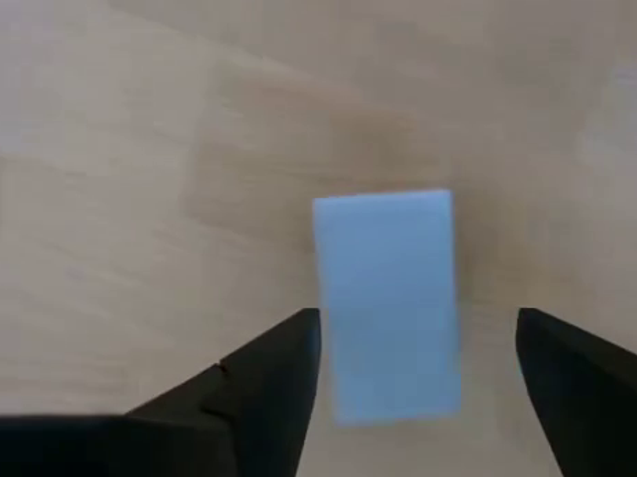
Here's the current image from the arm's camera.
<question>Is the gripper lined up with the pale blue block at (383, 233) to within 4 centimetres? Yes or no?</question>
<answer>Yes.</answer>
